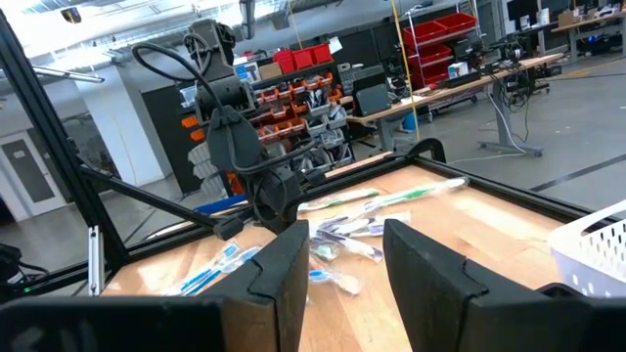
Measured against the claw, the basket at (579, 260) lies right.
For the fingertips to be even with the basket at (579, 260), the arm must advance 9.4cm.
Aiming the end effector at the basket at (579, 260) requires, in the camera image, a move down.
